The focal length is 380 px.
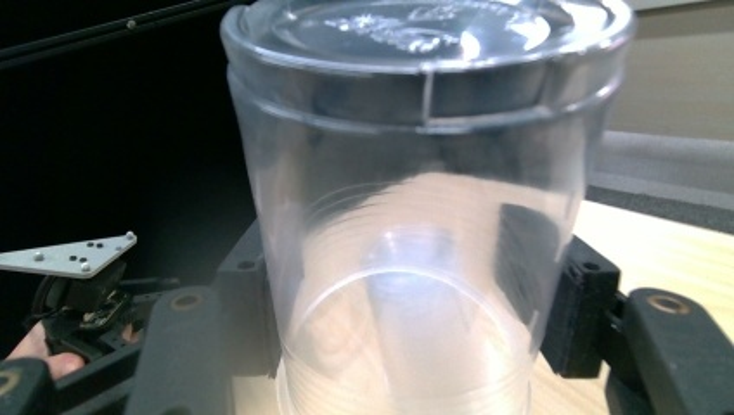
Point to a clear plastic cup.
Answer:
[416, 217]

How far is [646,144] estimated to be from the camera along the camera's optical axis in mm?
1653

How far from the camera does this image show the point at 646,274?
35.7 cm

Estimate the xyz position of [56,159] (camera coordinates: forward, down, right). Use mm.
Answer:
(975, -123, -810)

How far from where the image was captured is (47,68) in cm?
93.8

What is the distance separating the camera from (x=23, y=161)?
0.937 meters

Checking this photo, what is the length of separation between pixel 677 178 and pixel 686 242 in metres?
1.478

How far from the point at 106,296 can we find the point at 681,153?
1.927 m

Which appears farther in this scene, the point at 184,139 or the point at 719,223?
the point at 719,223

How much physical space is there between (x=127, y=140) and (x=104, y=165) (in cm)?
8.9

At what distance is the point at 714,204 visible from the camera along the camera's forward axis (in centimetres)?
138.4

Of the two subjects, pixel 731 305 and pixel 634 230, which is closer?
pixel 731 305

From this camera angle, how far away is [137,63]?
1.049 metres

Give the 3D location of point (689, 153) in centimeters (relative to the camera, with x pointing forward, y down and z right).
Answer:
(147.8, -21.4, 128.1)

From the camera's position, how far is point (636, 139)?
1.697 m

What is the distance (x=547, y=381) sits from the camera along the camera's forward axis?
0.295 m

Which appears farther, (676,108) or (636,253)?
(676,108)

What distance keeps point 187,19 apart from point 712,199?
1.911 m
